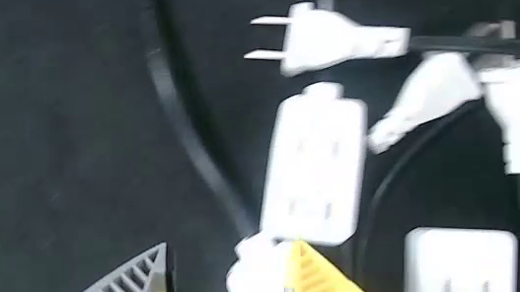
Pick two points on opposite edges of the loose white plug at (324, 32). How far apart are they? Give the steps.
True span ≈ 2.2 cm
Edge pixels: (320, 8), (331, 66)
Apparent span = √((331 − 320)² + (66 − 8)²) = 59 px
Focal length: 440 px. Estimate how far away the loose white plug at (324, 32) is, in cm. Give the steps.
Distance from the camera = focal length × true span / apparent span = 440 × 2.2 / 59 = 16.4 cm
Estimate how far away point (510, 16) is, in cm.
17.1
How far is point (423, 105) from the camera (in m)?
0.160
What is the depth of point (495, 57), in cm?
15.7
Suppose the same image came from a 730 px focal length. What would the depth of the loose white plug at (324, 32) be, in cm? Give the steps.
Distance from the camera = focal length × true span / apparent span = 730 × 2.2 / 59 = 27.2 cm
